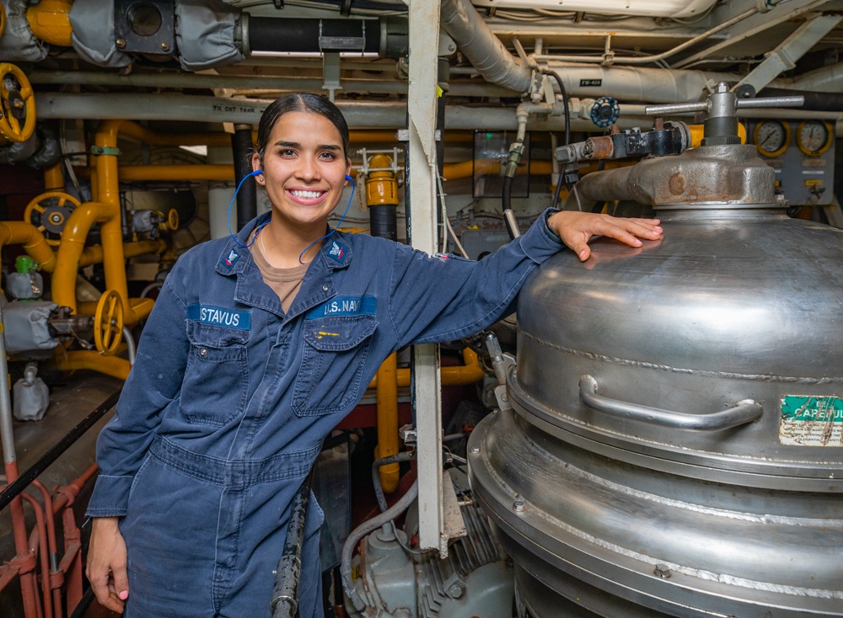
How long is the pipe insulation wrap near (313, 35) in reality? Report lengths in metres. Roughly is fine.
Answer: 0.3
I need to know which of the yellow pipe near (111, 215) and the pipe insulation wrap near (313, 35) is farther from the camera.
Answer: yellow pipe
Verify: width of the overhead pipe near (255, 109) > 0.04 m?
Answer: yes
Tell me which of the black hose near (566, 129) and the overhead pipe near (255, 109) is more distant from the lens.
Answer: overhead pipe
